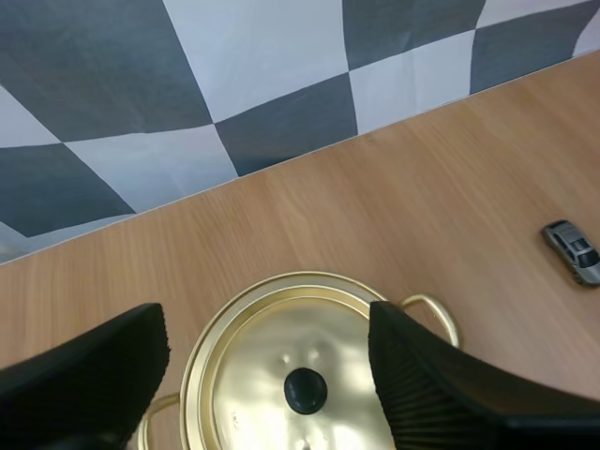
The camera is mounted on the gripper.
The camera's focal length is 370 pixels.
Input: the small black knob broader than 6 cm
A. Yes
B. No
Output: B. No
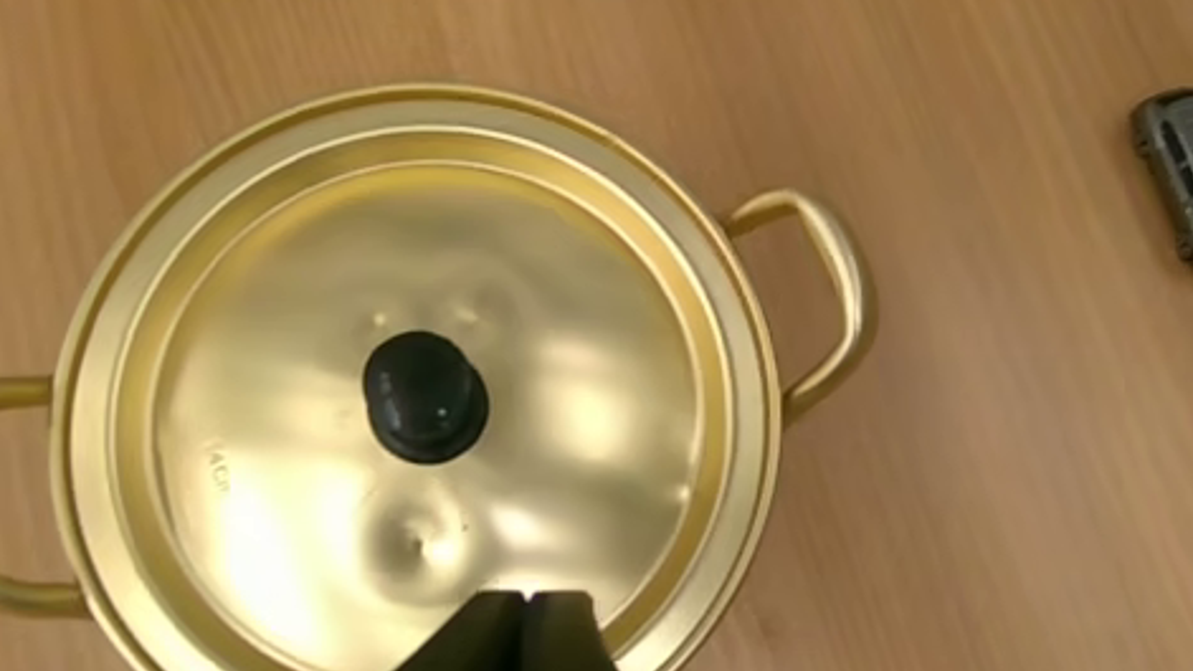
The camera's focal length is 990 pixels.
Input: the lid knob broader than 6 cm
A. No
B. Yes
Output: A. No
